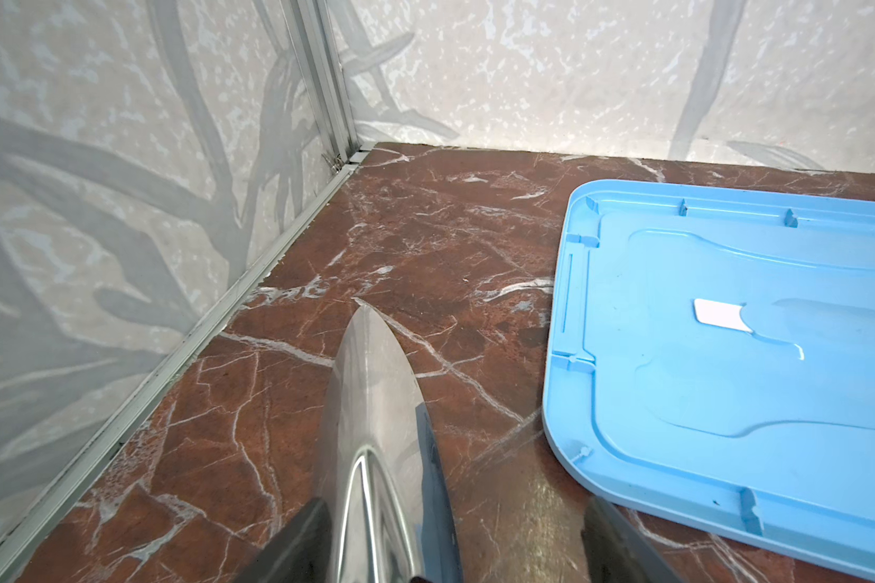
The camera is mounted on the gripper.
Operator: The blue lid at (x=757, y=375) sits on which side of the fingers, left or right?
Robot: Right
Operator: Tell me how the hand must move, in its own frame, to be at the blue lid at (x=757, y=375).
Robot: Right: 16.2 centimeters, then down: 2.4 centimeters, then forward: 9.3 centimeters
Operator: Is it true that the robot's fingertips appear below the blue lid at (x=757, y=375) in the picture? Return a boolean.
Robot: True
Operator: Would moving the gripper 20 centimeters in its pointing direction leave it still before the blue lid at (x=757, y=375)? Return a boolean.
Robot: False
